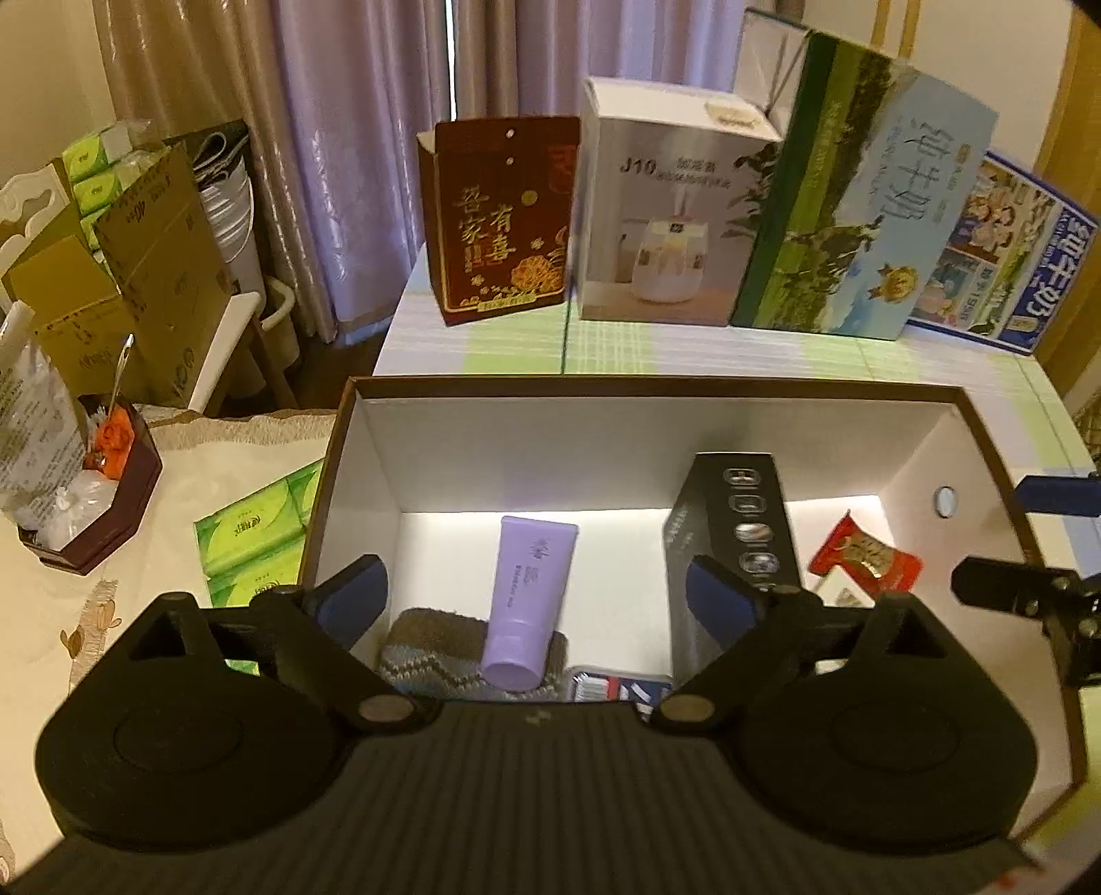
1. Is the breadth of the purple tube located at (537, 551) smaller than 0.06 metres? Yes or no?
yes
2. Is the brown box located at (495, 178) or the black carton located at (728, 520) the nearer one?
the black carton
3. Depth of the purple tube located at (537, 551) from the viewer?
0.274 metres
